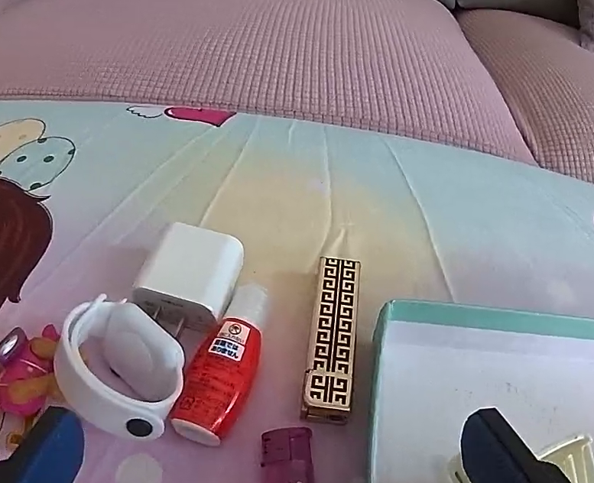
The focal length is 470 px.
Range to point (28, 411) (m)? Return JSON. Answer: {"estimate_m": 0.162}
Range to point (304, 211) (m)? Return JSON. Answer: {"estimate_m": 0.270}
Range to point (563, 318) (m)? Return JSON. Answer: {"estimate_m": 0.196}
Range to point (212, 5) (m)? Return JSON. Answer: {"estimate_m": 0.518}
